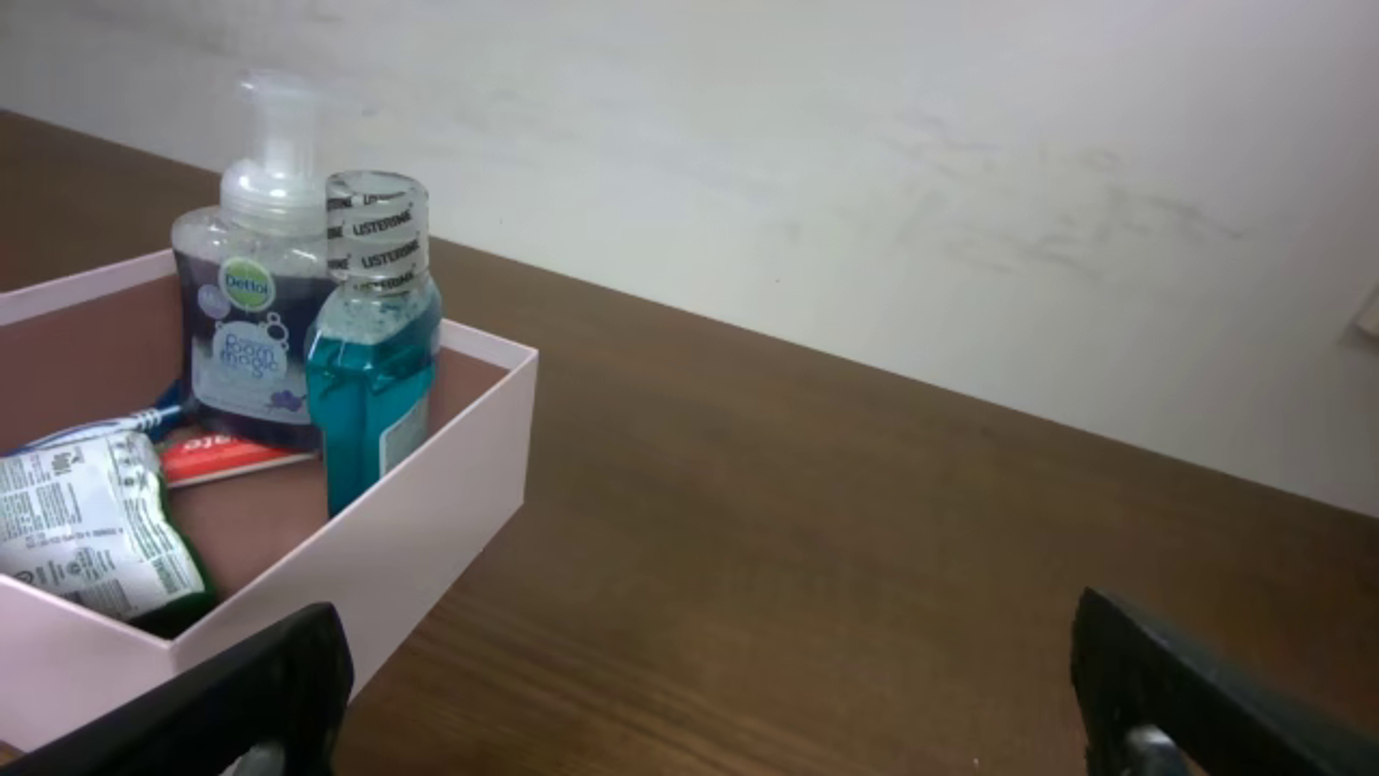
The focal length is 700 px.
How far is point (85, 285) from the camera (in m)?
0.305
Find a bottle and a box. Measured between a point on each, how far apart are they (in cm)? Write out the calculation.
Bottle: pixel (375, 333), depth ≈ 23.1 cm
Box: pixel (375, 561), depth ≈ 24.0 cm
Gap in the image plane ≈ 7.8 cm
Depth gap = 24.0 − 23.1 = 0.9 cm
Total distance = √(gap in the image plane² + depth gap²) = √(7.8² + 0.9²) = 7.9 cm
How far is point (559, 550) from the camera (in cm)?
34.8
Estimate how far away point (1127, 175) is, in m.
0.509
